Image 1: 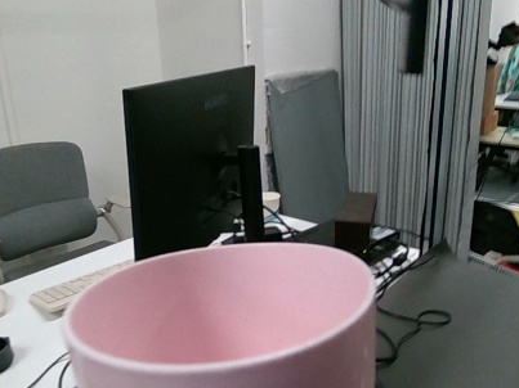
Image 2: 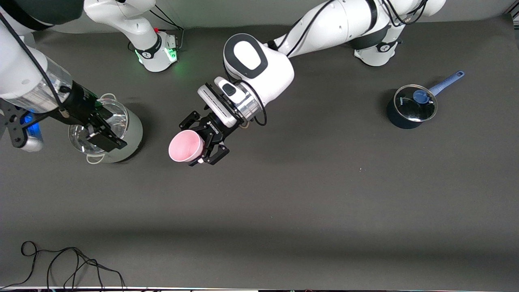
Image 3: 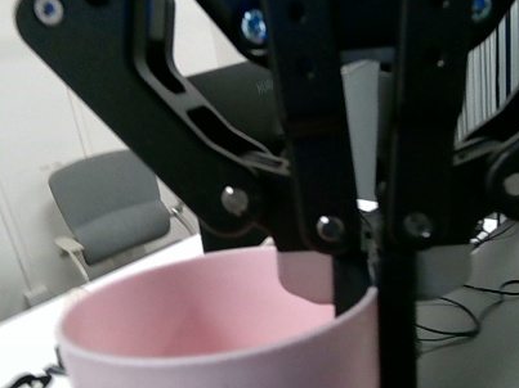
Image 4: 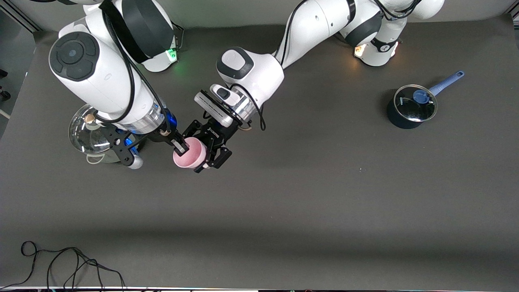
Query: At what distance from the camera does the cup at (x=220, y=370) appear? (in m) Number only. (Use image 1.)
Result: 0.08
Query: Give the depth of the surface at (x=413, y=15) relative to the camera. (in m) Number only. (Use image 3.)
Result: 0.09
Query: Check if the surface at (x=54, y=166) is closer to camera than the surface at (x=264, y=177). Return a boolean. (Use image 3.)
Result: False
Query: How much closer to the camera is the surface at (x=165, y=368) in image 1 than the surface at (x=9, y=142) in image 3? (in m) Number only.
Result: 2.01
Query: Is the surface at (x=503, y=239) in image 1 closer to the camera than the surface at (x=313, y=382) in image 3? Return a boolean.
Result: False
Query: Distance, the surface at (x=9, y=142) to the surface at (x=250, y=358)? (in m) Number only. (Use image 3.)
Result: 2.26
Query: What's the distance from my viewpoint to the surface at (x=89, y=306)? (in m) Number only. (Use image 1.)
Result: 0.11
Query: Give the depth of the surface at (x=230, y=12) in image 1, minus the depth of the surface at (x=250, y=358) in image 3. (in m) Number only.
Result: 2.14
